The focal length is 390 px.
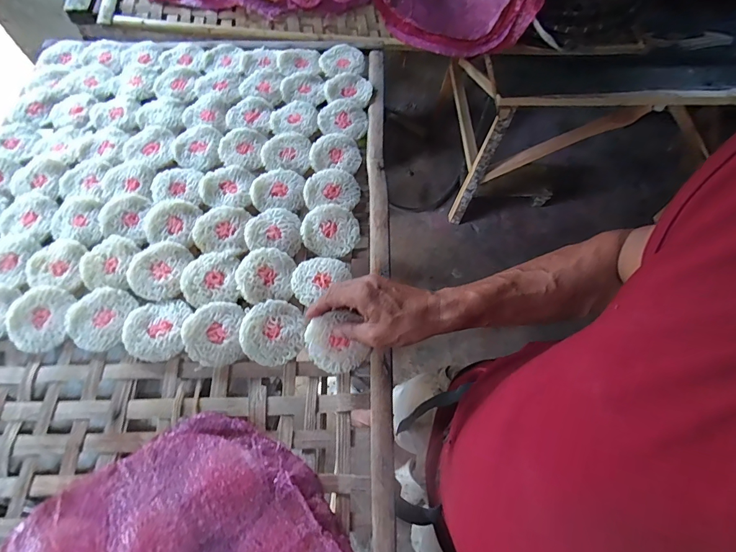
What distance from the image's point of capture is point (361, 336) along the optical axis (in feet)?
1.376

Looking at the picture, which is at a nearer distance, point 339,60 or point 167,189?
point 167,189

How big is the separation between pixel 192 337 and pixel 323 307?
0.542 ft

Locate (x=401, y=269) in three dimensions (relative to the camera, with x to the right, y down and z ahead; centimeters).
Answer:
(12.5, -2.4, 147.0)

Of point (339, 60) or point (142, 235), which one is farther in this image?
point (339, 60)

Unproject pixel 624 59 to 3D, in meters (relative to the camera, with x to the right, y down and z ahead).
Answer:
(0.677, -0.570, 1.033)

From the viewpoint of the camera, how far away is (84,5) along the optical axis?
2.755ft

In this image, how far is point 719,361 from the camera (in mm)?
185

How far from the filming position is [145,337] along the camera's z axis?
462 millimetres

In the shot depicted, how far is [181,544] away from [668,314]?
1.495 ft

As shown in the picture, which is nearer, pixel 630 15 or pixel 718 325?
pixel 718 325

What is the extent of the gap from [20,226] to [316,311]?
0.428 meters

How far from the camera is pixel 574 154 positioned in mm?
1667

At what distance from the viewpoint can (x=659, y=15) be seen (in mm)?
942

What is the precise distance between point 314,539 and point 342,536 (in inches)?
1.18

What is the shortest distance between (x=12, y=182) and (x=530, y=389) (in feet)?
2.333

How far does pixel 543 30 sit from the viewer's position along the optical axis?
842 millimetres

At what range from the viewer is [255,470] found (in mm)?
415

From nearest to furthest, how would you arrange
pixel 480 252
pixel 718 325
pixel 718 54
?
pixel 718 325 → pixel 718 54 → pixel 480 252

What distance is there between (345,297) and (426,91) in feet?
5.463

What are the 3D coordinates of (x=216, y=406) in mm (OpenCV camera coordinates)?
(-173, 149, 448)

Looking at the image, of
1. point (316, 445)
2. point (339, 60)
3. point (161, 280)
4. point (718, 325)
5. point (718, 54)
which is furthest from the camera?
point (718, 54)

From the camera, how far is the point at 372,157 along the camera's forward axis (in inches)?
23.24
